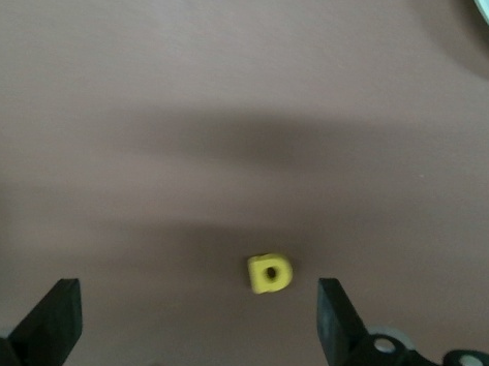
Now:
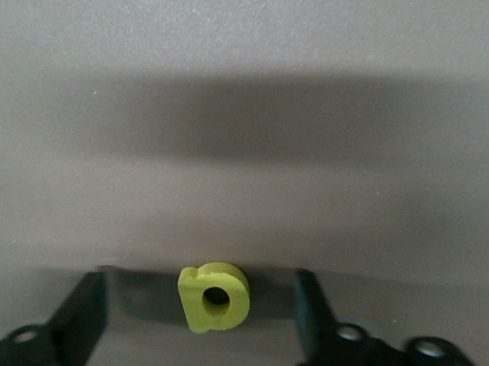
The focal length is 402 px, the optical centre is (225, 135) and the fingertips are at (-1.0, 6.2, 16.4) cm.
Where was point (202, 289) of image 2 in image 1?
[263, 268]
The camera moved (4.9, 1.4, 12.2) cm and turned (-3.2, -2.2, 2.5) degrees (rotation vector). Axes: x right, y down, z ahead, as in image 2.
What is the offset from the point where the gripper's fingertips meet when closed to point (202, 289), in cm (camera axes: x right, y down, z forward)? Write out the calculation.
Match in image 1: (263, 268)
Lens distortion: small
Corrected for the turn = (263, 268) rotated by (3.2, 2.2, -2.5) degrees = (283, 242)
Parallax in x = 283 − 202 = 81 px
Pixels from centre = 283 − 225 = 58 px
Depth = (focal length × move right − pixels from centre × move ahead) ÷ parallax = (402 × 4.9 − 58 × 12.2) ÷ 81 = (1969.8 − 707.6) ÷ 81 = 1262.2 ÷ 81 = 15.6 cm
Right of the camera = (x − centre x) × depth ÷ focal length = (202 − 225) × 15.6 ÷ 402 = -0.9 cm
Down from the camera = (y − centre y) × depth ÷ focal length = (289 − 135) × 15.6 ÷ 402 = 6.0 cm
From the fingertips = (right, down, depth) − fingertips = (-0.9, 6.0, 15.6) − (-1.0, 6.2, 16.4) = (0.1, -0.2, -0.8) cm
Is that point where the fingertips would close? yes
